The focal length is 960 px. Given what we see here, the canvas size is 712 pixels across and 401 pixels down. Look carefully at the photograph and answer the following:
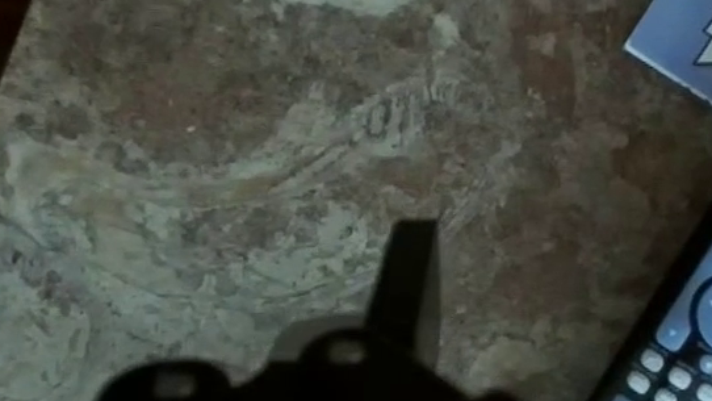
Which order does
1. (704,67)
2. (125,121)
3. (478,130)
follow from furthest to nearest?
(125,121) → (478,130) → (704,67)

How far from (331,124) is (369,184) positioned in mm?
24

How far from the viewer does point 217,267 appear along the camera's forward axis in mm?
350

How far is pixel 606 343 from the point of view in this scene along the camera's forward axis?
32.1cm

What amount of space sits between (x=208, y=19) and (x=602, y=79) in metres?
0.131

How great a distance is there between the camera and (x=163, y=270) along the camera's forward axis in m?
0.355

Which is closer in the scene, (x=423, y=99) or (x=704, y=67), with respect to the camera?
(x=704, y=67)

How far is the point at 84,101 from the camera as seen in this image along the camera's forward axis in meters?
0.346

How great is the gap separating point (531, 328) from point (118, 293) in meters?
0.146

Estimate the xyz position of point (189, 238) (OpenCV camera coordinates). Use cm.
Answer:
(-5.6, 1.3, 35.0)

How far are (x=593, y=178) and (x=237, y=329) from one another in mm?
136

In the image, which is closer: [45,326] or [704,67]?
[704,67]

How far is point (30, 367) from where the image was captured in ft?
1.238

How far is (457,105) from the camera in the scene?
0.313 meters

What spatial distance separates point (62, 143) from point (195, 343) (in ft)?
0.272

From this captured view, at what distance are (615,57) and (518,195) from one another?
0.184ft

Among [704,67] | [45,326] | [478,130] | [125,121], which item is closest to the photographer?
[704,67]

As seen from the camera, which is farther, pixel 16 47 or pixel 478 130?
pixel 16 47

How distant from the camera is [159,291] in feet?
1.173

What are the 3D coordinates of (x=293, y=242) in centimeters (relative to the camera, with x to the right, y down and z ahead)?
(-2.0, 1.4, 34.1)

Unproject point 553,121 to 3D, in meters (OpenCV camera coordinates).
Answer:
(0.064, -0.025, 0.306)

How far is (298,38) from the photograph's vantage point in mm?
321

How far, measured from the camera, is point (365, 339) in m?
0.122
